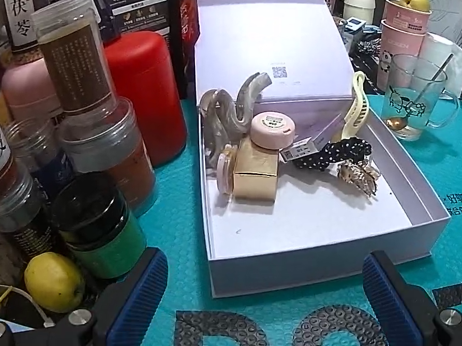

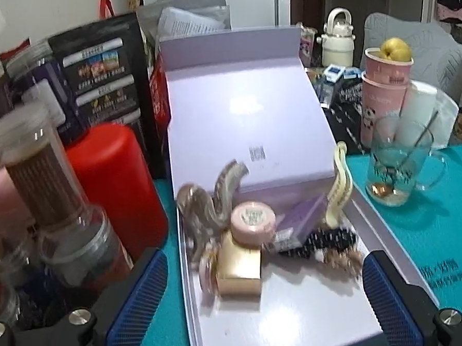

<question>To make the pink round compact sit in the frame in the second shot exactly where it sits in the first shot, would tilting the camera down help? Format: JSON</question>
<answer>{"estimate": "yes"}</answer>
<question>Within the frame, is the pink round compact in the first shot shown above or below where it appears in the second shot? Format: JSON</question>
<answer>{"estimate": "above"}</answer>
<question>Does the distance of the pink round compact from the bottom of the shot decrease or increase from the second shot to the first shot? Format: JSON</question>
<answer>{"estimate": "increase"}</answer>
